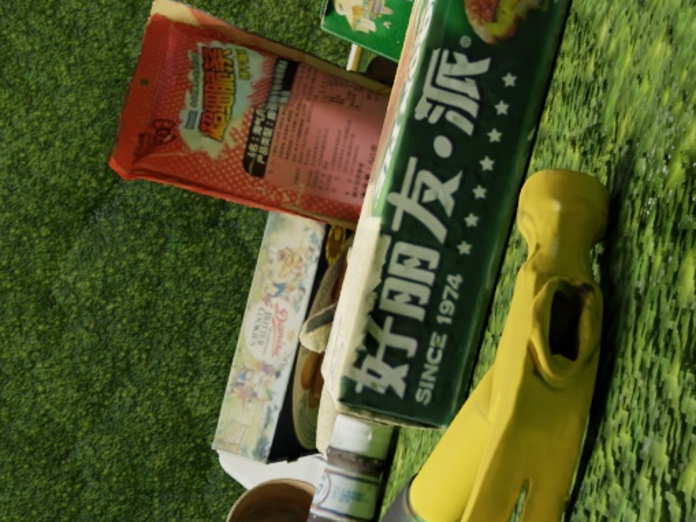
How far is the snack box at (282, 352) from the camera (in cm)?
90.0
